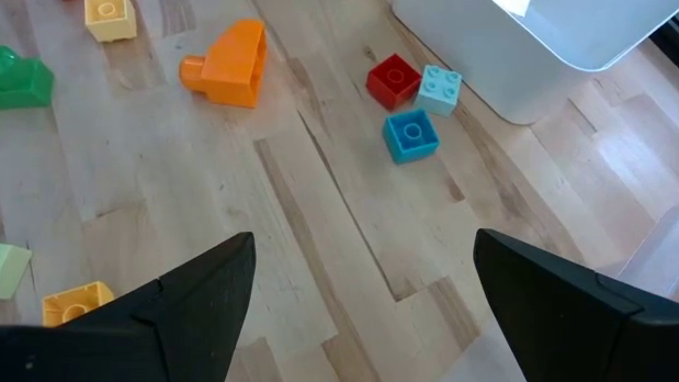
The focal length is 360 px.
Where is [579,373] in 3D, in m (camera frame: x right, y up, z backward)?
(0.046, -0.035, -0.068)

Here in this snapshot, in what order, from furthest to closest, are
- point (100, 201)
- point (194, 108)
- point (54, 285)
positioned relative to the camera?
point (194, 108) > point (100, 201) > point (54, 285)

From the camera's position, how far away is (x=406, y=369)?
0.230 meters

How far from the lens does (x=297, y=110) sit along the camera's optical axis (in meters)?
0.294

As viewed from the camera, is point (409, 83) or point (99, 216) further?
point (409, 83)

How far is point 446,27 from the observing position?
0.293 meters

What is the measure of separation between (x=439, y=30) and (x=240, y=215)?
22.5cm

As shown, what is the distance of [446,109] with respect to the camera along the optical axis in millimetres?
292

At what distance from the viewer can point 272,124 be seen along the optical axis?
287mm

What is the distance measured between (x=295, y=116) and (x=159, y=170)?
0.366 feet

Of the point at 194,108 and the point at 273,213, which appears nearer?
the point at 273,213

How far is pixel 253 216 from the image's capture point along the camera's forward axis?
10.18 inches

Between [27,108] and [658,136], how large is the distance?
528mm

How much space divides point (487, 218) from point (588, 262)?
0.266ft

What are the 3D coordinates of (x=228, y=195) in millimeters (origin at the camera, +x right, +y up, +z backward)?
(-81, -4, -263)

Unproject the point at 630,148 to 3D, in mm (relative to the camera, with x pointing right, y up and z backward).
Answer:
(252, 37, -306)

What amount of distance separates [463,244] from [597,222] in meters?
0.113

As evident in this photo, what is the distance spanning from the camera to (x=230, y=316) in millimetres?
87

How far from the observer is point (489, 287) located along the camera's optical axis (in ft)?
0.324

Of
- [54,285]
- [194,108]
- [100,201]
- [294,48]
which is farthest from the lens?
[294,48]

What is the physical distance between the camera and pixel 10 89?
0.259 m

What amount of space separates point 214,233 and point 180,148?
0.242 feet

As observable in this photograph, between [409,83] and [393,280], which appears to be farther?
[409,83]
